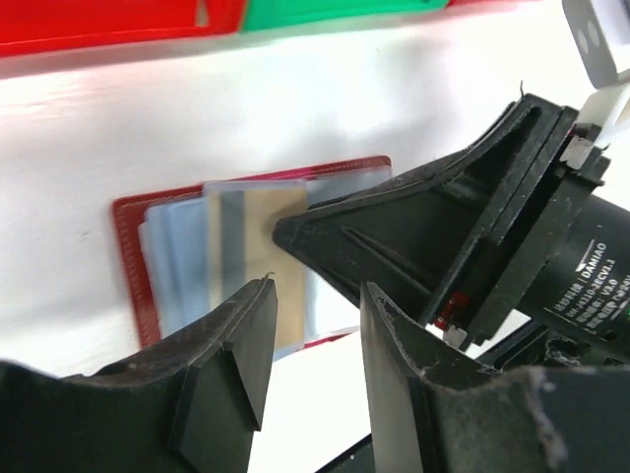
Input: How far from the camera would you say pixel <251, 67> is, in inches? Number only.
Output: 7.9
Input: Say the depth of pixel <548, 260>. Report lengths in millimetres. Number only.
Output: 155
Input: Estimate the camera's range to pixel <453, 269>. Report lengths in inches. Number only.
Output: 6.3
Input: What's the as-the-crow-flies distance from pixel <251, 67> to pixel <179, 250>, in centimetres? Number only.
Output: 9.1
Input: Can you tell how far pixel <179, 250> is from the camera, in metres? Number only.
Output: 0.194
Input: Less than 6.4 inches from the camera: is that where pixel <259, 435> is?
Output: Nope.
